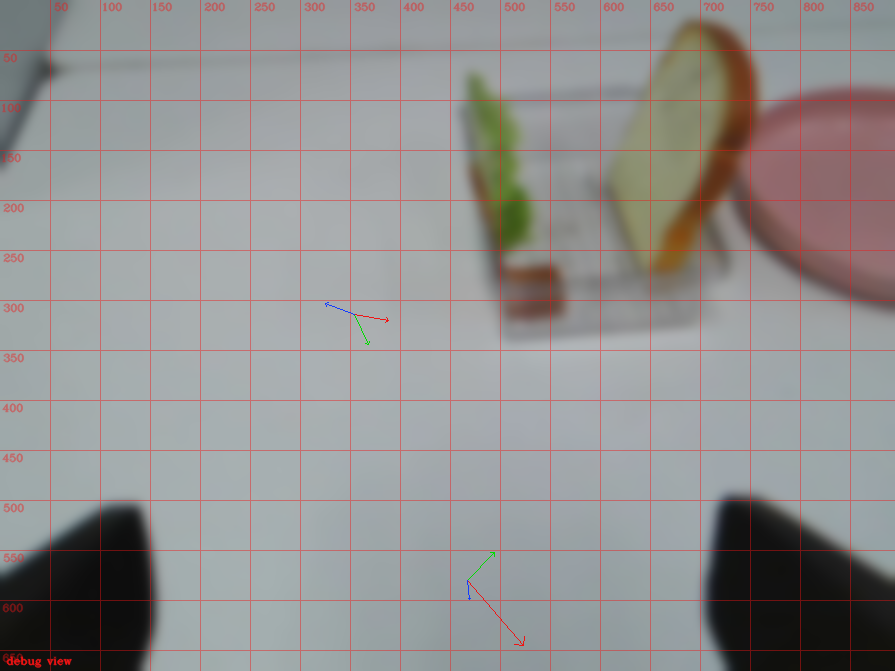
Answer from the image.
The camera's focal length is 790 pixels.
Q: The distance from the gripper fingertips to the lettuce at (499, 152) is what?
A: 387 mm
